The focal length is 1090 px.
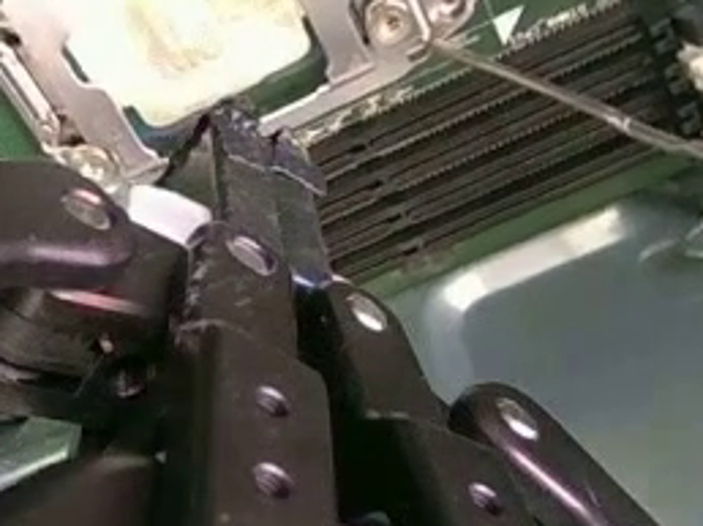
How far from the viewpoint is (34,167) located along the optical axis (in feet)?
0.357

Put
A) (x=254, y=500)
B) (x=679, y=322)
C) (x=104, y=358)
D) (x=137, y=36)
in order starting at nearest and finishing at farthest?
(x=254, y=500) < (x=104, y=358) < (x=137, y=36) < (x=679, y=322)

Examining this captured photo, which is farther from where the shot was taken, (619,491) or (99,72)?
(99,72)

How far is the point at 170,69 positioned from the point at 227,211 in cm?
9.1

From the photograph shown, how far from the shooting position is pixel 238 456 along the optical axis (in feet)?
0.271

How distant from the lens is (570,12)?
23.0cm

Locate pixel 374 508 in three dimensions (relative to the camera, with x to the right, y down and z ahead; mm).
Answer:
(2, 22, 99)

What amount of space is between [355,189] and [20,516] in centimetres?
17.5

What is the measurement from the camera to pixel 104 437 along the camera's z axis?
0.106 meters

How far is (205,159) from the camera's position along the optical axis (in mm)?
149

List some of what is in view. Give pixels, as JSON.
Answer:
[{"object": "thin wire locking lever", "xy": [573, 99]}]

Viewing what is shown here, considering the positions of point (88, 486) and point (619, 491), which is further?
point (619, 491)

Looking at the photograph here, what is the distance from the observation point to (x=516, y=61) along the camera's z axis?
23.3 centimetres

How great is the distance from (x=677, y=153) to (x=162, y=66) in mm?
114

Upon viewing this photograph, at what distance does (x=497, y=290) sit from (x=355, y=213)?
39 millimetres

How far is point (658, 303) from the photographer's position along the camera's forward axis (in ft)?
0.784

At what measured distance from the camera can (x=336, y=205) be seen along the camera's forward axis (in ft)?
0.806

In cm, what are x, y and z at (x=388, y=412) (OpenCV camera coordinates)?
(0.3, 1.5, 10.8)
